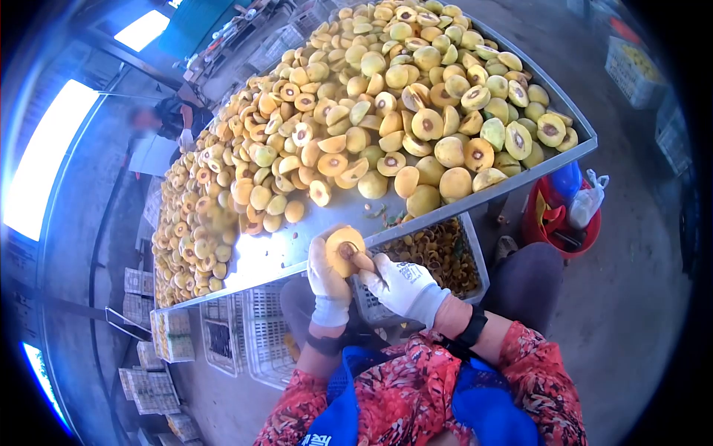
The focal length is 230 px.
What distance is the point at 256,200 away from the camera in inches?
23.66

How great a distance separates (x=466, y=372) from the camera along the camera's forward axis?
216mm

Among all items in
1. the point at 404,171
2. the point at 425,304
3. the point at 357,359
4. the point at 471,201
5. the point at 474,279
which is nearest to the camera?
the point at 425,304

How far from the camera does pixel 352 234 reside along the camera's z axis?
36.9 cm

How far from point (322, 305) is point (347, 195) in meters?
0.30

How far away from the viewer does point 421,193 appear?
0.43 metres

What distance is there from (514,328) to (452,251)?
0.49 metres

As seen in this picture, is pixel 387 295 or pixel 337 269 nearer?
pixel 387 295

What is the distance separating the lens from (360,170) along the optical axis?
1.584 feet

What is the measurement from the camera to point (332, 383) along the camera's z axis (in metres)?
0.27

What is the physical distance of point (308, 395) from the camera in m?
0.28

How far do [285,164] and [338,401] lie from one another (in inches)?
21.10

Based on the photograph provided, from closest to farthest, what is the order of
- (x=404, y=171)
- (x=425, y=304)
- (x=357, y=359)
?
(x=425, y=304), (x=357, y=359), (x=404, y=171)

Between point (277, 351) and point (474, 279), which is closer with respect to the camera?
point (474, 279)

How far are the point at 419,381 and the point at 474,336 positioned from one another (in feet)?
0.32

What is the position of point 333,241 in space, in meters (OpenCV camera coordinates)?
(-0.026, 0.032, 0.359)

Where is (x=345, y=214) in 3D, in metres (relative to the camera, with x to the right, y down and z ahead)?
(-0.009, -0.015, 0.544)

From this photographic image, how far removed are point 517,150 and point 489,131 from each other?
0.220 feet

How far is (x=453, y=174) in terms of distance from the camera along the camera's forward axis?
380mm

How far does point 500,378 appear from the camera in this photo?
0.639 ft

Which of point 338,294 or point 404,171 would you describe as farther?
point 404,171

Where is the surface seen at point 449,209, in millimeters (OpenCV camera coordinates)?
(177, -21, 380)

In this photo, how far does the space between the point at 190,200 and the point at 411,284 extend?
1035 mm
